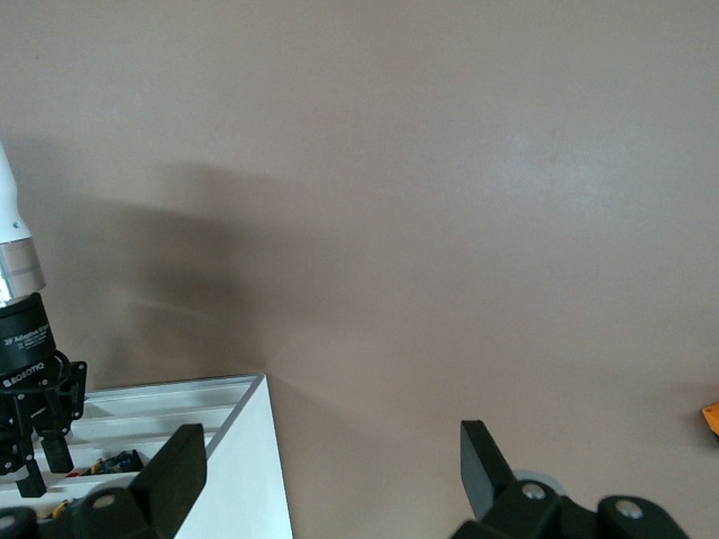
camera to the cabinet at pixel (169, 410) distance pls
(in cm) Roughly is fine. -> 59 cm
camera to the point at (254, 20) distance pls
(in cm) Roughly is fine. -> 52 cm
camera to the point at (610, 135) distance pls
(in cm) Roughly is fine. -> 51 cm
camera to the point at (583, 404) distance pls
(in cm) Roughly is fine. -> 58 cm
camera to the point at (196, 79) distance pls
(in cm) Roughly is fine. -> 54 cm
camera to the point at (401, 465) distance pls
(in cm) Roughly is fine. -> 62 cm
